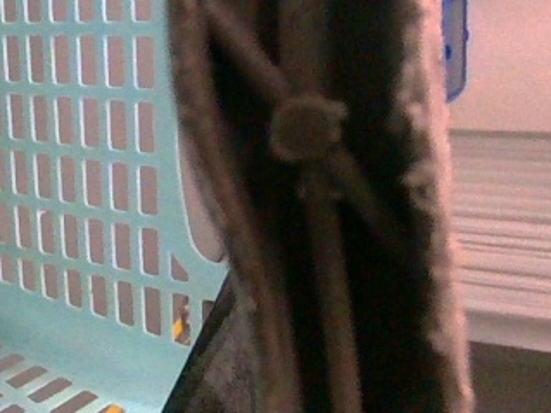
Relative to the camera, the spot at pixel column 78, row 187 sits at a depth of 29.4 cm.
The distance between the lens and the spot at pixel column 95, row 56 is 27.1 cm.
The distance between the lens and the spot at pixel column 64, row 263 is 30.8 cm.
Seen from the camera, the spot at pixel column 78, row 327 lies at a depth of 30.9 cm.
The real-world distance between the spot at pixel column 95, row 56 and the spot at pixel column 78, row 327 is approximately 12.3 cm.
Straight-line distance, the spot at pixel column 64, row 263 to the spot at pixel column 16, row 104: 7.5 cm.
